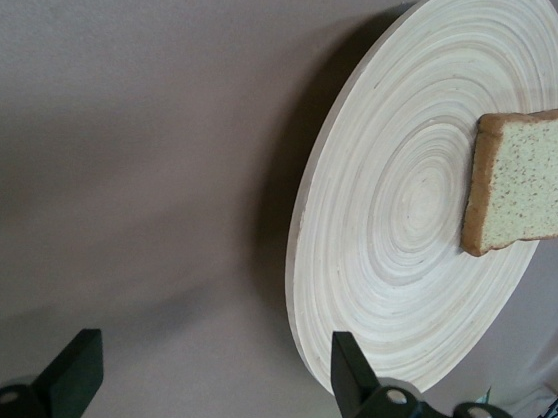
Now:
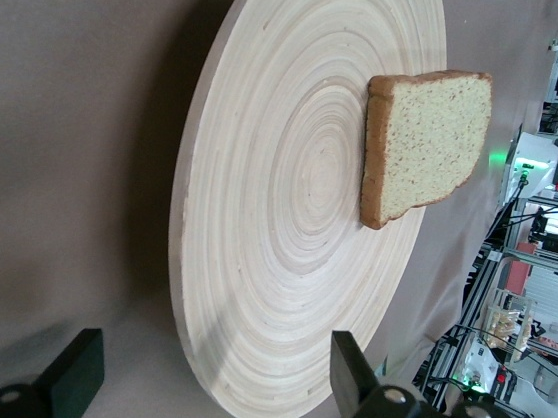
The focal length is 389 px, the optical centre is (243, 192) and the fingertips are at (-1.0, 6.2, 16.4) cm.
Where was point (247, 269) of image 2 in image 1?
[344, 272]
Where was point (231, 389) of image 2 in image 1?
[321, 362]
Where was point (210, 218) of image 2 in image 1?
[319, 227]
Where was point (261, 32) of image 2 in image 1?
[372, 91]
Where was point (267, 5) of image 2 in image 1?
[379, 71]
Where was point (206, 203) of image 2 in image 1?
[317, 216]
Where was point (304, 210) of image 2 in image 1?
[402, 230]
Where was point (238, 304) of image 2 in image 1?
[334, 298]
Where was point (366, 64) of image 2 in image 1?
[476, 104]
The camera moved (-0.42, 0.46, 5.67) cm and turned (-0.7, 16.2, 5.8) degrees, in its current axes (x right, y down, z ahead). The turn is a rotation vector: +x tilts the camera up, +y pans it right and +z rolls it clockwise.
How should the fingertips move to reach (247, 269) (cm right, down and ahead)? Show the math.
Match in image 1: (344, 272)
Lens distortion: small
Corrected for the turn = (344, 272) rotated by (0.7, -16.2, -5.8) degrees = (239, 260)
Parallax in y = 260 - 269 = -9 px, too small to triangulate
Depth by eye ≈ 20.4 cm
Right of the camera = (x - centre x) · depth / focal length = (247 - 243) · 20.4 / 389 = 0.2 cm
Down from the camera = (y - centre y) · depth / focal length = (269 - 192) · 20.4 / 389 = 4.0 cm
Offset = (right, down, depth) - fingertips = (0.2, 4.0, 20.4) - (-1.0, 6.2, 16.4) = (1.2, -2.2, 4.0) cm
If I closed now, would that point be between the fingertips? no
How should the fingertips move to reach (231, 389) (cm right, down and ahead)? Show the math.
Match in image 1: (321, 362)
Lens distortion: small
Corrected for the turn = (321, 362) rotated by (0.7, -16.2, -5.8) degrees = (226, 350)
Parallax in y = 350 - 389 = -39 px
Pixels from centre = 350 - 192 = 158 px
Depth = (focal length · move down - pixels from centre · move ahead) / parallax = (389 · 0.46 - 158 · 5.67) / (-39) = (178.94 - 895.86) / (-39) = -716.92 / (-39) = 18.4 cm
Right of the camera = (x - centre x) · depth / focal length = (231 - 243) · 18.4 / 389 = -0.6 cm
Down from the camera = (y - centre y) · depth / focal length = (389 - 192) · 18.4 / 389 = 9.3 cm
Offset = (right, down, depth) - fingertips = (-0.6, 9.3, 18.4) - (-1.0, 6.2, 16.4) = (0.4, 3.1, 2.0) cm
If I closed now, would that point be between the fingertips? no
